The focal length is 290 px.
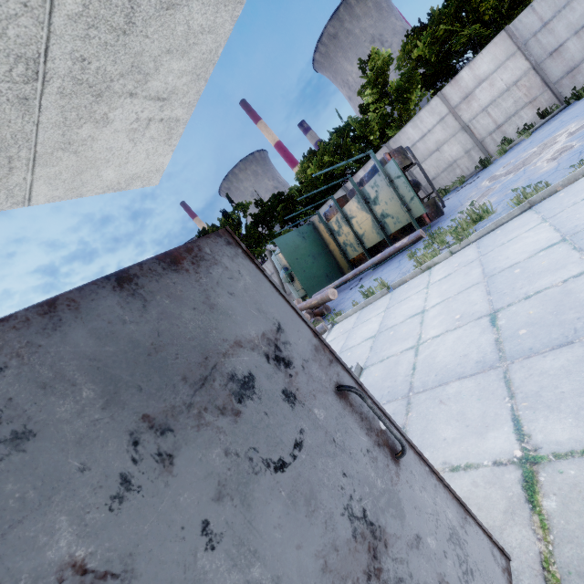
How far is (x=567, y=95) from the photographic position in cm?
1113

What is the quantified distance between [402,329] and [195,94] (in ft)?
14.5

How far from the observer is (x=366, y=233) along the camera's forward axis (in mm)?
11820

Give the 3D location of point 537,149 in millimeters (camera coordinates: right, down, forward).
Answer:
(7218, -4191, 8570)

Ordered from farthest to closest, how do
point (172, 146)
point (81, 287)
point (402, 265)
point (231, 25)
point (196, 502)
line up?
point (402, 265)
point (172, 146)
point (231, 25)
point (81, 287)
point (196, 502)

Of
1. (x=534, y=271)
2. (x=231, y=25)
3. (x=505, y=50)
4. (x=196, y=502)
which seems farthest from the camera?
(x=505, y=50)

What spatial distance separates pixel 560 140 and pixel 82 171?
10.7 m

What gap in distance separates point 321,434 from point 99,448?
733mm

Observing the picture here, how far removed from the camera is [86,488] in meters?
0.64

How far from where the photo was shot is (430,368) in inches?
136

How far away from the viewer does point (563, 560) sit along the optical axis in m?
1.41

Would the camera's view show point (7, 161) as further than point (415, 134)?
No

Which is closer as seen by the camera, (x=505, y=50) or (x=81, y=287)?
(x=81, y=287)

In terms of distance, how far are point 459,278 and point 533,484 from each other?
3748mm

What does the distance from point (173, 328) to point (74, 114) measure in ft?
3.04

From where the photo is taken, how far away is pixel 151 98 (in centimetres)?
130

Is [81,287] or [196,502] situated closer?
[196,502]

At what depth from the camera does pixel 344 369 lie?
140 centimetres

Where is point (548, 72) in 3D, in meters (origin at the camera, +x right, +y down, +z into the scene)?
(9.80, -8.37, 11.14)

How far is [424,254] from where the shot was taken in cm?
646

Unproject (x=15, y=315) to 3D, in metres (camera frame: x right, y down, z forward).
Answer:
(-0.67, 0.06, 0.71)

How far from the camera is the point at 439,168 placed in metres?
13.9

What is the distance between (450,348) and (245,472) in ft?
10.9
